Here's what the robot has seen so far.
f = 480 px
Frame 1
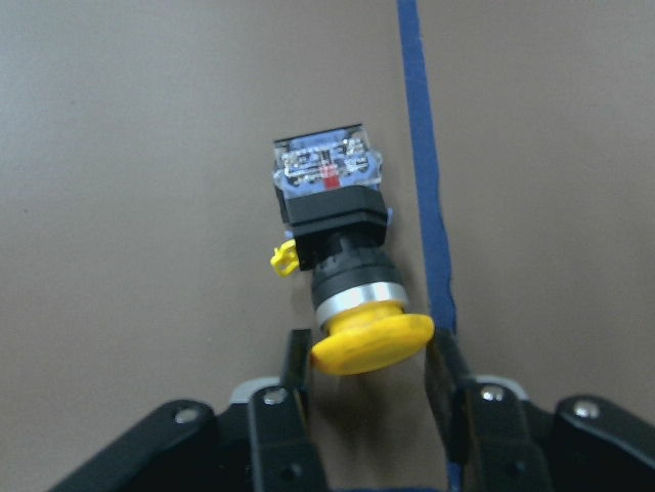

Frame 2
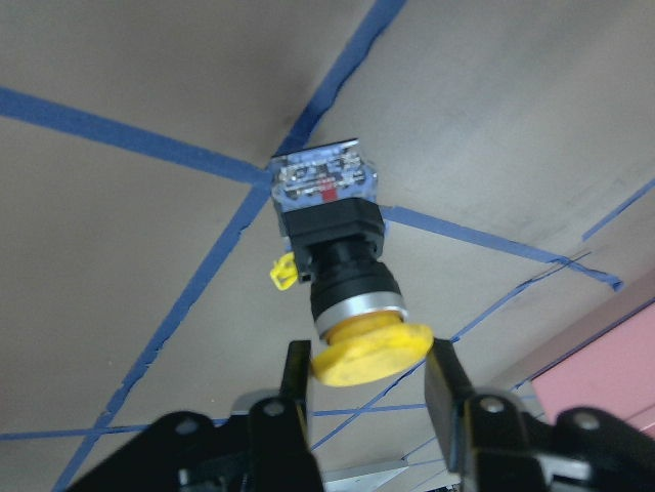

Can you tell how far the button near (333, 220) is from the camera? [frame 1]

I'd say 0.15 metres.

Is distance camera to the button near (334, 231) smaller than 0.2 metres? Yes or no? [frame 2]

yes

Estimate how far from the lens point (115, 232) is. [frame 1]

Approximately 0.18 metres.

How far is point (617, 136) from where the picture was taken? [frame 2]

0.25 metres.

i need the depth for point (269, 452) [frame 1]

It's about 0.09 metres away.

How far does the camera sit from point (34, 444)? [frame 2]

It's roughly 0.31 metres from the lens.

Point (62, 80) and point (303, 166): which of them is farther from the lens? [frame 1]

Point (62, 80).

